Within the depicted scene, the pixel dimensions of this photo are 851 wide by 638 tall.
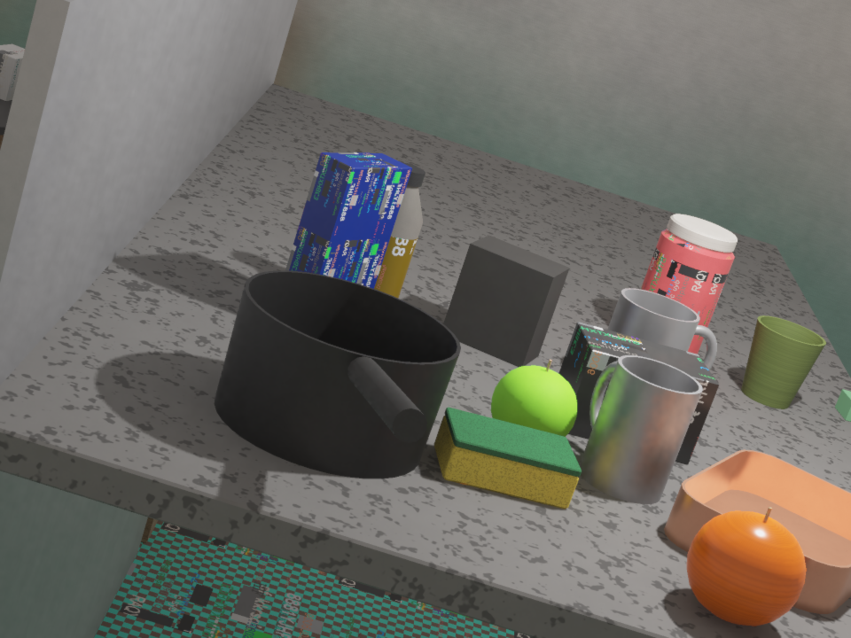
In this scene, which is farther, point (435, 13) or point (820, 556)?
point (435, 13)

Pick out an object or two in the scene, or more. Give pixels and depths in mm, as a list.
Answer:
- mug [637,427]: 1364 mm

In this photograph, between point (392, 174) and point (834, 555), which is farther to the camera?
point (392, 174)

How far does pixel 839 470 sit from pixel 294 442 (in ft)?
2.048

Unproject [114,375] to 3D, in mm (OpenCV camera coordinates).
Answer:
(-234, 42, 1298)

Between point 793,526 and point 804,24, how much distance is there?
8.199ft

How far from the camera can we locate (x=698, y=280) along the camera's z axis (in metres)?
1.749

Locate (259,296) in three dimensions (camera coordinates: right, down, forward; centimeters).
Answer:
(-12.9, -1.7, 133.2)

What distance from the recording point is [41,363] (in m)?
1.275

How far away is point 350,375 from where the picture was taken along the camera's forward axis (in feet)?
3.969

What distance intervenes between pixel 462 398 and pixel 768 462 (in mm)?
268

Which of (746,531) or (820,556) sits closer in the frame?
(746,531)

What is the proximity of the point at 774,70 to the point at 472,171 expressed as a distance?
1595 millimetres

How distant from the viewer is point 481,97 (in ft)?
12.406

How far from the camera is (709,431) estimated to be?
5.314 ft

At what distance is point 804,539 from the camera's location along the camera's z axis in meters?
1.418

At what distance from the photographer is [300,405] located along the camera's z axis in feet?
4.048

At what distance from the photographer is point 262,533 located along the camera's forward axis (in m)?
1.160
